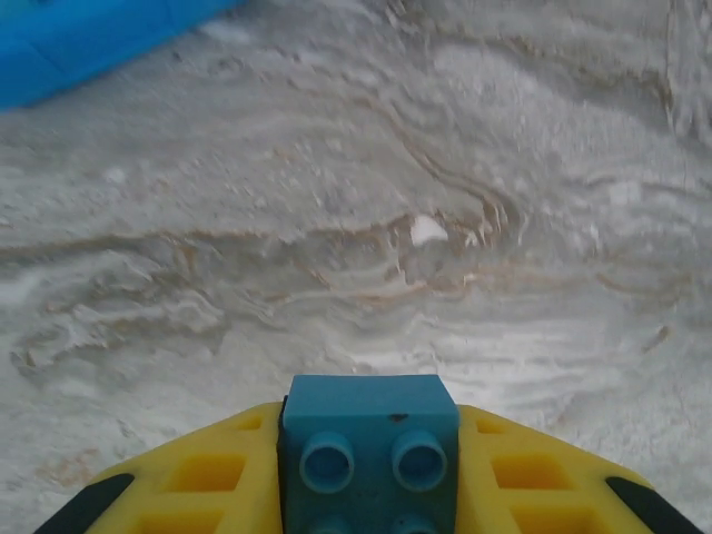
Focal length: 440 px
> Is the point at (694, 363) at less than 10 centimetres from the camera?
no
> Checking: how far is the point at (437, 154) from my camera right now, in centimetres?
26.8
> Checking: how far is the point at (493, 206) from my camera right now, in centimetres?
26.3
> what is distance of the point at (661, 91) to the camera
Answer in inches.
11.7
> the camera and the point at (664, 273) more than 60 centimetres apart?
no
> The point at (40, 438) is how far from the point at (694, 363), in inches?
13.9
